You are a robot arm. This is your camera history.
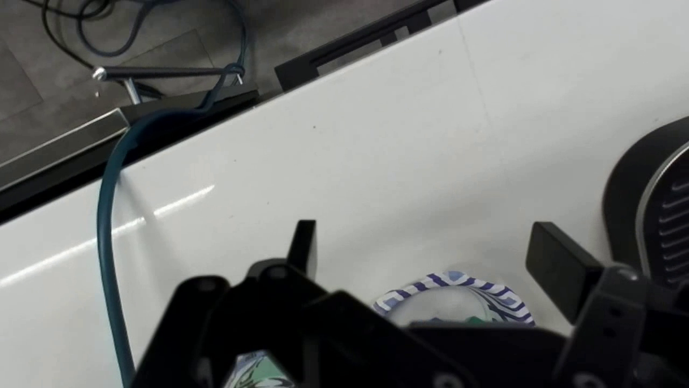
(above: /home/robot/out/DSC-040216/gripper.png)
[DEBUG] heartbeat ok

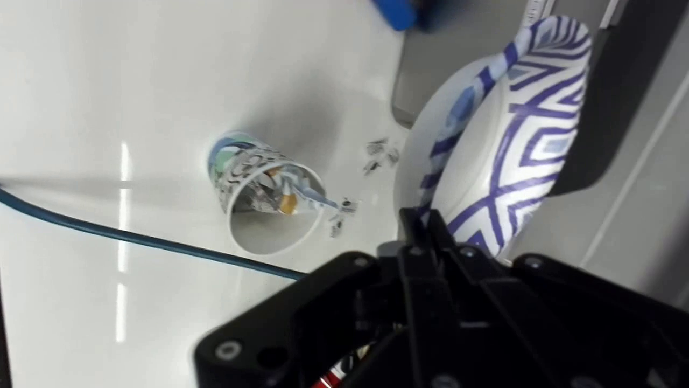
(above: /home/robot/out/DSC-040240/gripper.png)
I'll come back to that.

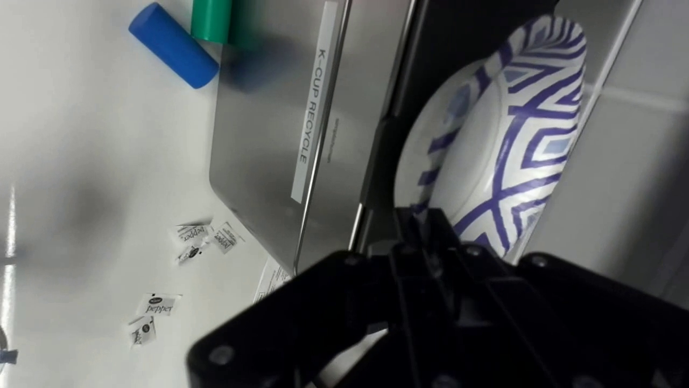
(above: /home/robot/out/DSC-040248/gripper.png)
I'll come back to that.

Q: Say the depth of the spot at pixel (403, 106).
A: 7.2 in
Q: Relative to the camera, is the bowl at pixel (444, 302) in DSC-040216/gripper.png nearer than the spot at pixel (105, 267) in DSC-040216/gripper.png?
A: no
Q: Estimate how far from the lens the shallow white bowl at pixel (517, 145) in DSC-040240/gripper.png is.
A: 8.1 in
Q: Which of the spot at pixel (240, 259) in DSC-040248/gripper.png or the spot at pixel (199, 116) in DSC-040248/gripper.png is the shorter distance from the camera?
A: the spot at pixel (199, 116) in DSC-040248/gripper.png
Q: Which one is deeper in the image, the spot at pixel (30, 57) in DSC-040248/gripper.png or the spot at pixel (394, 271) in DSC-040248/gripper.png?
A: the spot at pixel (30, 57) in DSC-040248/gripper.png
